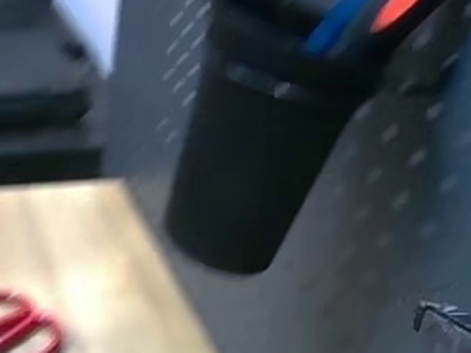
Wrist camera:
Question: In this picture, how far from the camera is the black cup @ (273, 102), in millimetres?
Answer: 312

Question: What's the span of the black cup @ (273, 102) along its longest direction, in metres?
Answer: 0.130

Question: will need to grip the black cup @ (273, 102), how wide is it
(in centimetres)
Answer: 6.3

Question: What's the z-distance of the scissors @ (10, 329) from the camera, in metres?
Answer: 0.611

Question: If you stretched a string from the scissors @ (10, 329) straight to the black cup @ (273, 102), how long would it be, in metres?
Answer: 0.357

